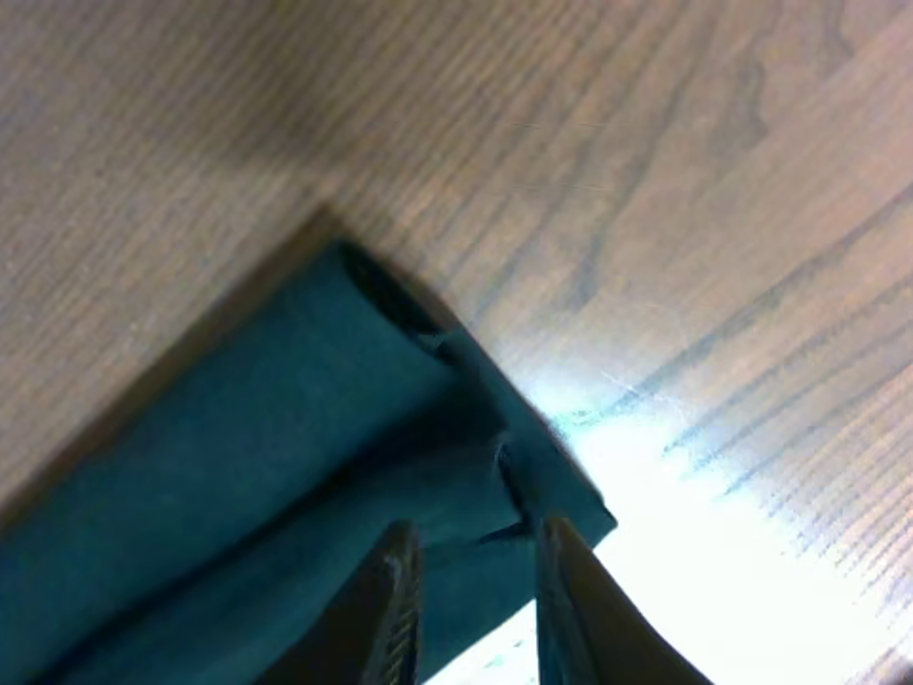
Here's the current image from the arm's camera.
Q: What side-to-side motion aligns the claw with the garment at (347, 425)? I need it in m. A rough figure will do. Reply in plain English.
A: For the fingers to line up with the garment at (347, 425), the hand should shift 0.04m left.
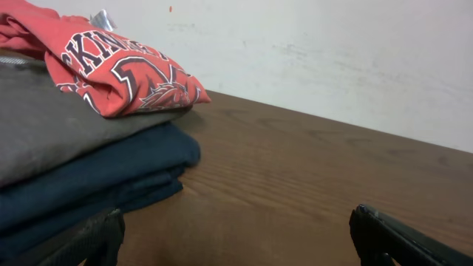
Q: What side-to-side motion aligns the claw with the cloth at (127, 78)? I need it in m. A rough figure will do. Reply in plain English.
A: For the fingers to line up with the cloth at (127, 78), the hand should shift 0.11m left.
